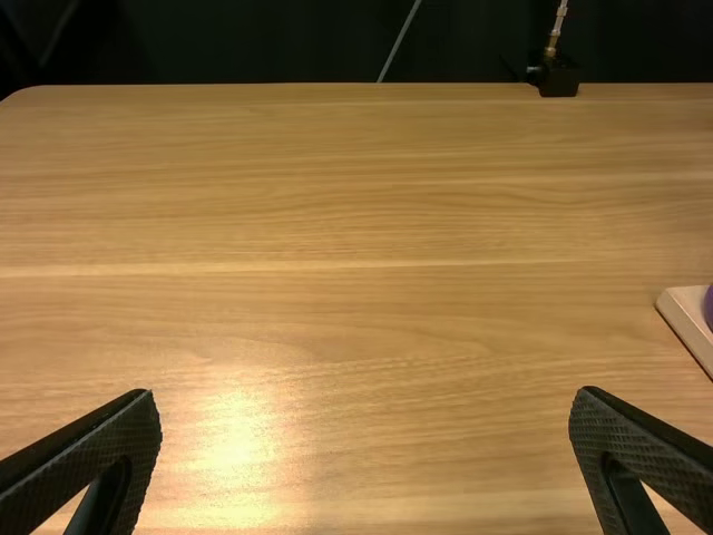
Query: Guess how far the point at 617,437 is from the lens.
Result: 3 inches.
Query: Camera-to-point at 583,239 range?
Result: 13 inches.
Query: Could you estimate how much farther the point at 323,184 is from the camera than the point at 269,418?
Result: 7 inches.
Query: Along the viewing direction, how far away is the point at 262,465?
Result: 8 inches.
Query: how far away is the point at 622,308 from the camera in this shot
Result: 11 inches.
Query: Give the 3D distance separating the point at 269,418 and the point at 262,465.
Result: 1 inch.
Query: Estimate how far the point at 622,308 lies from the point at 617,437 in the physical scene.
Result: 10 inches.
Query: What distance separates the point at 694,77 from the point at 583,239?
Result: 19 inches.
